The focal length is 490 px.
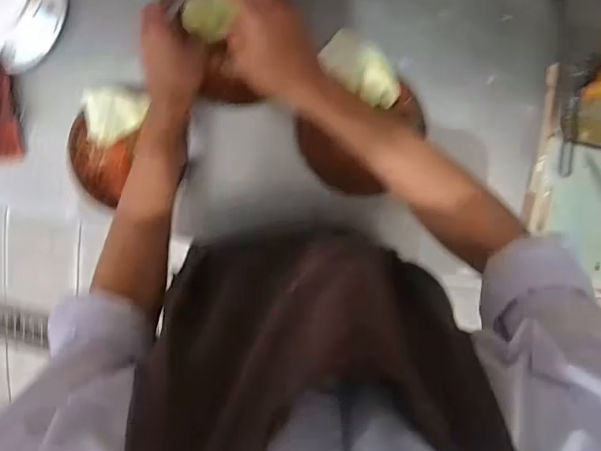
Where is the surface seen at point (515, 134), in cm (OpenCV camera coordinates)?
(33.6, -13.8, 69.9)

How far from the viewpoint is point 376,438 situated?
21.7 cm

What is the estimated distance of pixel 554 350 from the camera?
25.5 centimetres

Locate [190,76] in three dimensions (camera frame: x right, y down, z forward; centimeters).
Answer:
(-12.4, -16.7, 52.1)

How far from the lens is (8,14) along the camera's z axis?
0.567 metres

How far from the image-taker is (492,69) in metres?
0.676

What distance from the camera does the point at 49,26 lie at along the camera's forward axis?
598mm

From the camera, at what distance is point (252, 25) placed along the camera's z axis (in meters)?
0.438

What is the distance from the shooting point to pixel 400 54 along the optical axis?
68.8 centimetres

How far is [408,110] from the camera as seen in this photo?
649 millimetres

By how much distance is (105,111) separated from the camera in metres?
0.626
